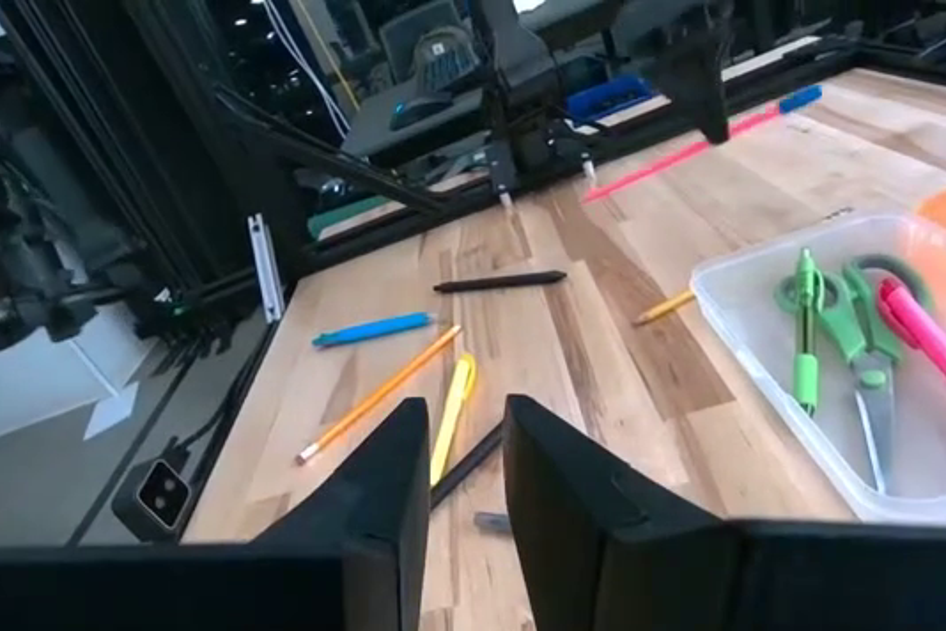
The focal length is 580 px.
Q: Suppose a gust pushed the yellow pen at column 461, row 387 leftward in the camera's view. Would that bring it nearer to the green pen at column 808, row 275 side to side?
A. yes
B. no
A: B
Q: Which direction, right or left, in the image should the yellow pen at column 461, row 387 be carried to place it onto the pink highlighter at column 906, row 318?
A. left
B. right
A: B
Q: If the camera image were accidentally flipped horizontally once, which side of the gripper would the green pen at column 808, row 275 be on, left or right?
A. left
B. right
A: A
Q: If the robot shifts sideways to the camera's right, does it go toward or away from the pink highlighter at column 906, row 318?
A. toward
B. away from
A: A
